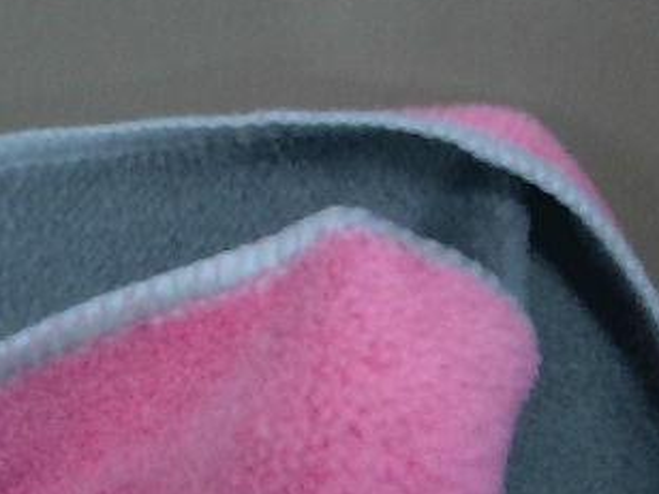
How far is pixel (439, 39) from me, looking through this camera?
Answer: 168 mm or so.
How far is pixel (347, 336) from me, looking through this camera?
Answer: 149 mm or so.
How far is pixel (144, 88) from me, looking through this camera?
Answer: 166 mm or so.
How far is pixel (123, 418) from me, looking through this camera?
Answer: 162 mm or so.
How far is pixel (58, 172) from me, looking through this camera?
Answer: 169 mm or so.
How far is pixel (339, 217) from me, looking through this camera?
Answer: 166 mm or so.
